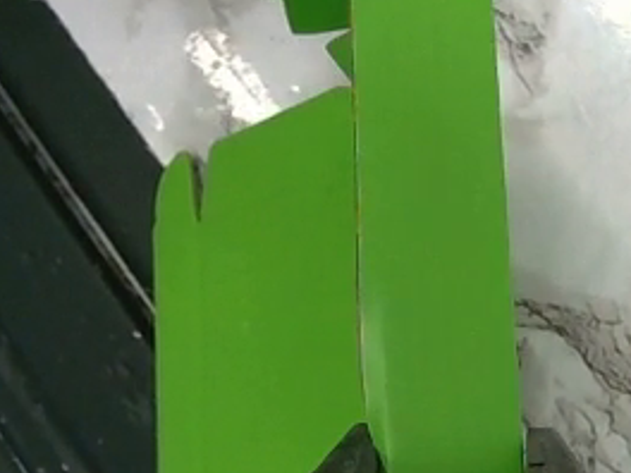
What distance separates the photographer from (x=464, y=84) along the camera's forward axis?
5.62 inches

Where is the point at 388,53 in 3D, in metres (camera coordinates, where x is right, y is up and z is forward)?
(0.011, 0.027, 0.142)

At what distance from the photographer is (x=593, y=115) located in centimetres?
26.5

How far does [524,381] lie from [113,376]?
0.136m

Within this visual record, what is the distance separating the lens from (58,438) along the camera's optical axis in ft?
1.066

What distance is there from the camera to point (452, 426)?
0.417 feet

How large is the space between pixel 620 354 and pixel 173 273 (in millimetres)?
134

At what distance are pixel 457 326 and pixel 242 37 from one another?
0.194 metres

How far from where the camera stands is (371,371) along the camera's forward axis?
0.423 feet

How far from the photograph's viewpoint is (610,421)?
259 mm

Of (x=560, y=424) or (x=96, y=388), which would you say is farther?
(x=96, y=388)

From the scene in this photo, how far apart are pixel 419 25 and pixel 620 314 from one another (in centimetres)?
14.5

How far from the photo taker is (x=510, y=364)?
0.430 feet

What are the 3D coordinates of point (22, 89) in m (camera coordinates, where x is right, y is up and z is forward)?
(-0.094, 0.047, 0.337)

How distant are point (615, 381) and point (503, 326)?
0.465ft

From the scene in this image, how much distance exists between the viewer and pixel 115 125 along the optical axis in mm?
324

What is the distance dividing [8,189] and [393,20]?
22.4cm

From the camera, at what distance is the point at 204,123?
31.1 cm

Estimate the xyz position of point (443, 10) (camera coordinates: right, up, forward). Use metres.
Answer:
(0.020, 0.034, 0.145)
